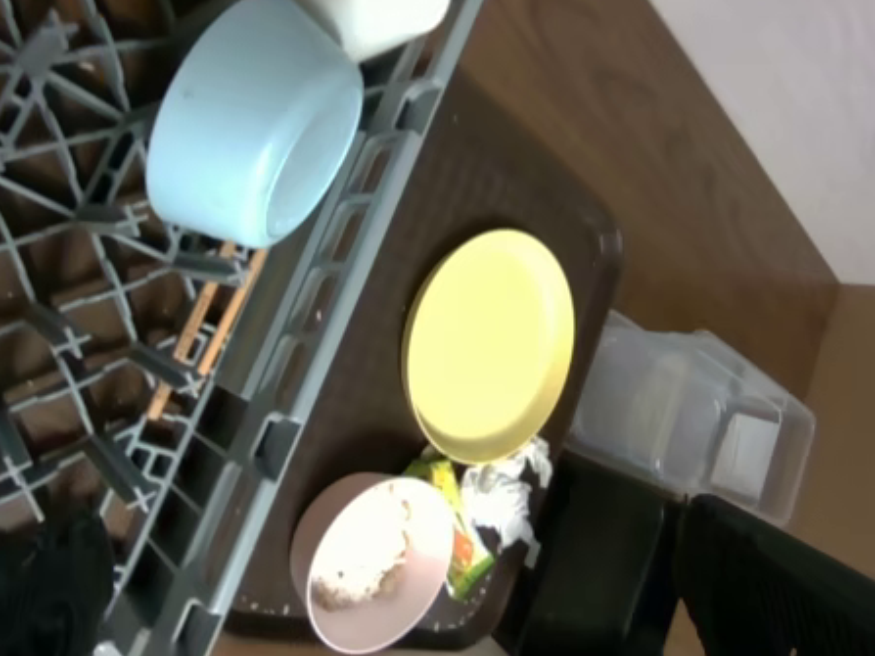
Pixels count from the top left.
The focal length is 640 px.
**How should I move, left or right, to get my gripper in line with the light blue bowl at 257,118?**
I'm going with left.

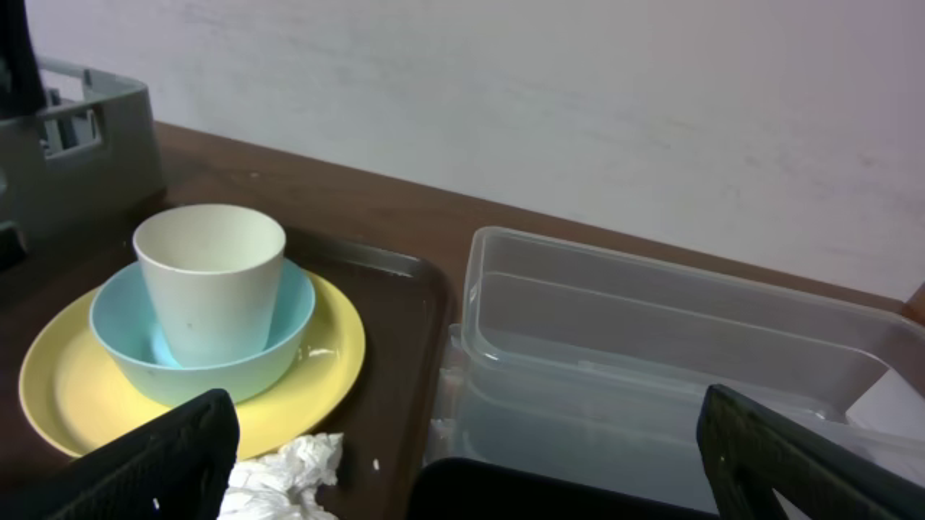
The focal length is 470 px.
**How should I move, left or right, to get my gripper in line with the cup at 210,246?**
I'm going with left.

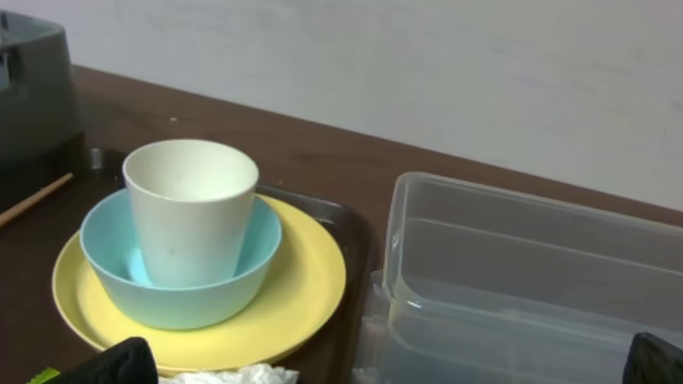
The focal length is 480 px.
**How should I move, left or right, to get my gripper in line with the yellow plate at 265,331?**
I'm going with left.

